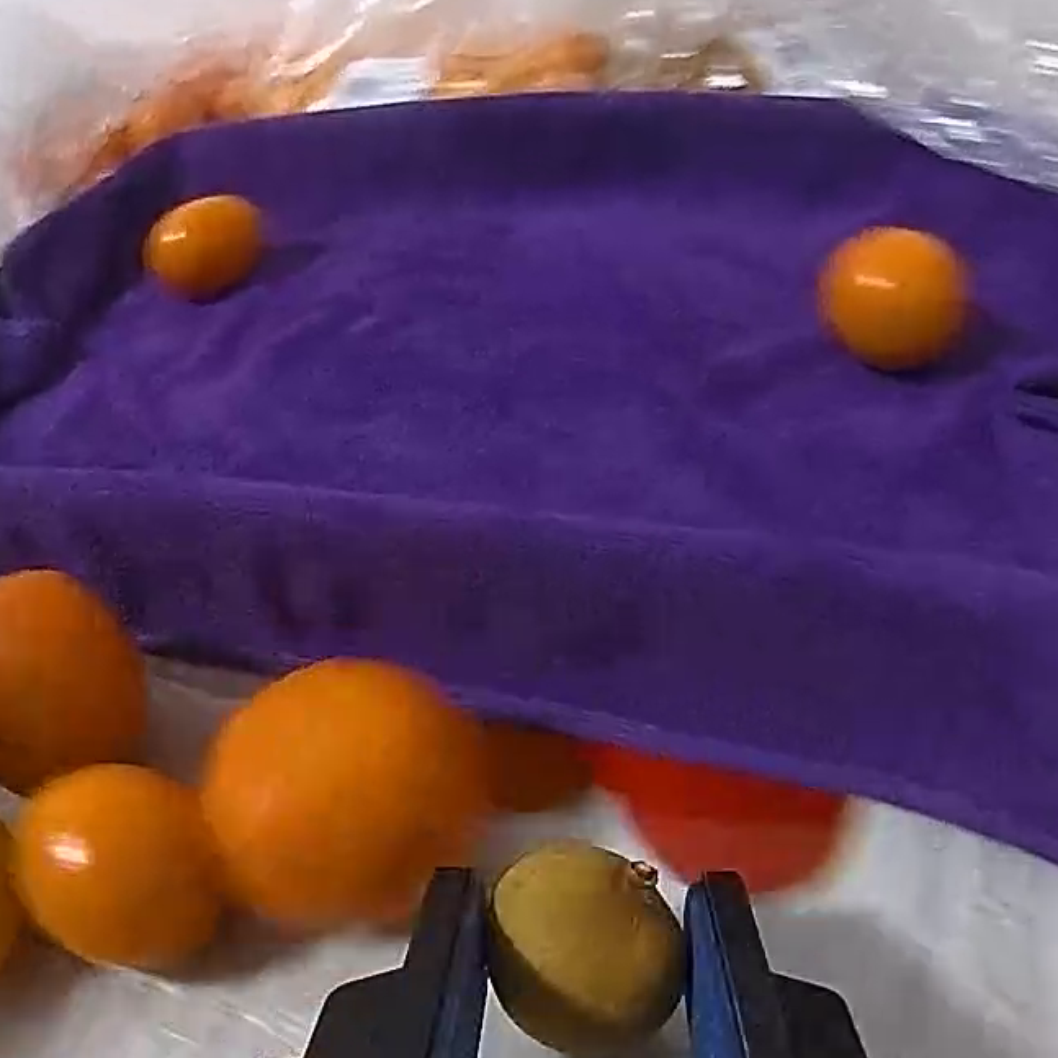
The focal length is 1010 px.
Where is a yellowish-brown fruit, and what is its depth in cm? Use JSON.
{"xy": [587, 944], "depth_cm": 10.6}
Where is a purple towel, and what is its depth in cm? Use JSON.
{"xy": [525, 419], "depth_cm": 22.0}
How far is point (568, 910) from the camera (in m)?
0.109
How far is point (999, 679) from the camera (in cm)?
12.9
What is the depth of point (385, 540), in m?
0.152
